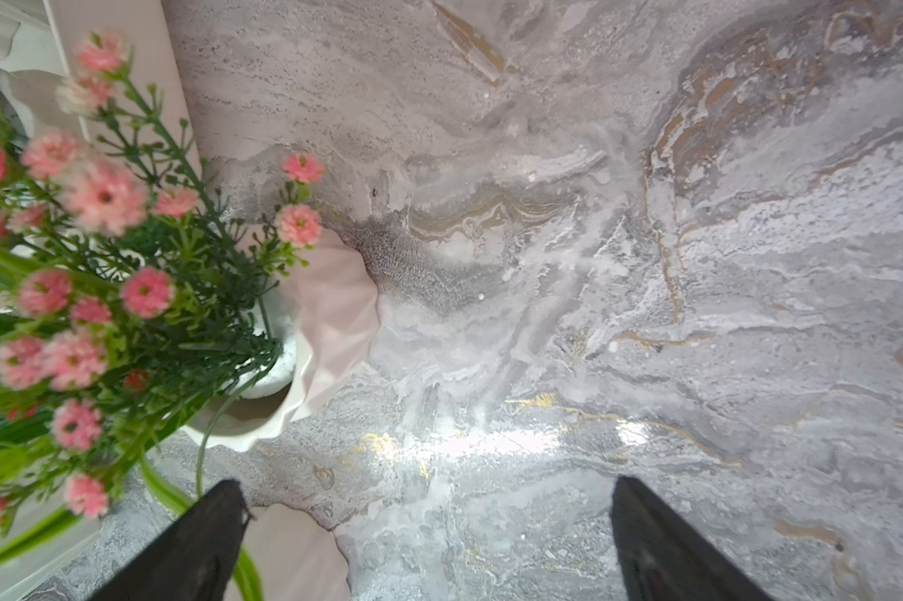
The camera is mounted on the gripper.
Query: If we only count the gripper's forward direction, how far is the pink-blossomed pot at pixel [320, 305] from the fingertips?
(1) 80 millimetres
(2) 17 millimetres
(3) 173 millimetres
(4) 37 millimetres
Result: (1) 80 millimetres
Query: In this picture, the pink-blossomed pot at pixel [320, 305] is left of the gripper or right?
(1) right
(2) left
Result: (2) left
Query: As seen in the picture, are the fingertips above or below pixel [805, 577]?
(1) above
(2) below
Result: (1) above
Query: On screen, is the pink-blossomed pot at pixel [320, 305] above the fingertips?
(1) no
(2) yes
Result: (2) yes
